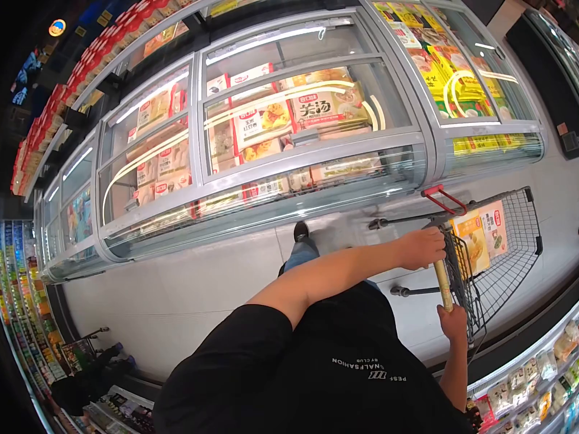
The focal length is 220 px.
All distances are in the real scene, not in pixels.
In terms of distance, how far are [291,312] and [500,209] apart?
117.4cm

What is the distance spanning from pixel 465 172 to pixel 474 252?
0.372 metres

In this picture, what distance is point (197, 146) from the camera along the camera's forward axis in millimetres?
690

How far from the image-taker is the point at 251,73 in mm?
865

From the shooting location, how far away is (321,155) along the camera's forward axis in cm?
63.7

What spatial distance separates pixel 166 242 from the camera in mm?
1091

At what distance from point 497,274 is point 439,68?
1.073 m

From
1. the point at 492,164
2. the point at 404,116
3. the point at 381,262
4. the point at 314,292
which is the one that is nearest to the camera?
the point at 314,292

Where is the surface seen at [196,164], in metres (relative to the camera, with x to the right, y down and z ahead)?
(-0.314, -0.177, 0.686)

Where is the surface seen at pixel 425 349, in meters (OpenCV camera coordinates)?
(1.034, 1.039, 1.263)

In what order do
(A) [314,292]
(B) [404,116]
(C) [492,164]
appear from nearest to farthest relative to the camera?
(A) [314,292]
(B) [404,116]
(C) [492,164]

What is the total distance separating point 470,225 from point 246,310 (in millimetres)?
980

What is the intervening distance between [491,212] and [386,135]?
2.546 feet

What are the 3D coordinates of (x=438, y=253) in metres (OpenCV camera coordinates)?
(0.344, 0.084, 0.425)

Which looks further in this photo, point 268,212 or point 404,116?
point 268,212

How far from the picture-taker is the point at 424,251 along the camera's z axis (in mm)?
414

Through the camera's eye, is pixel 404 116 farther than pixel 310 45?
No

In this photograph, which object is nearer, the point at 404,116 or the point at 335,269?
the point at 335,269

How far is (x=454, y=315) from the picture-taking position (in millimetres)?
411

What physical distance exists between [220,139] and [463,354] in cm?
117.4

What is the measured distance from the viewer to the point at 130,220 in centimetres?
76.0

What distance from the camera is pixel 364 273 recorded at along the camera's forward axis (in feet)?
1.238

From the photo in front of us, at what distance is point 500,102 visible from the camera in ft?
2.002
